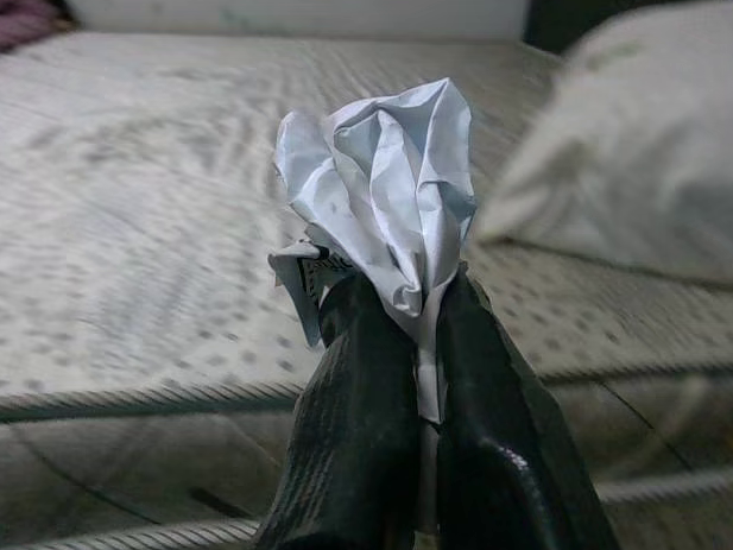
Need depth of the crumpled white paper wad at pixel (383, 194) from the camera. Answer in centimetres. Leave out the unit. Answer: 9.0
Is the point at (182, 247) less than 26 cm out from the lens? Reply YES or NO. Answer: NO.
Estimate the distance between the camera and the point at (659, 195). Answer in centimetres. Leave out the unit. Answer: 31.3
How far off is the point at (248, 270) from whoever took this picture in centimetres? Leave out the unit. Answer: 33.6
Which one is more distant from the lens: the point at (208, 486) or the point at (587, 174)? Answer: point at (587, 174)
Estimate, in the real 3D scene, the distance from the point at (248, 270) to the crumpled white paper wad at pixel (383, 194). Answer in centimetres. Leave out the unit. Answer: 26.0
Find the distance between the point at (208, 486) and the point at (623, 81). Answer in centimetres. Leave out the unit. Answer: 37.8
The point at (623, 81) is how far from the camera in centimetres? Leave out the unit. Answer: 34.9
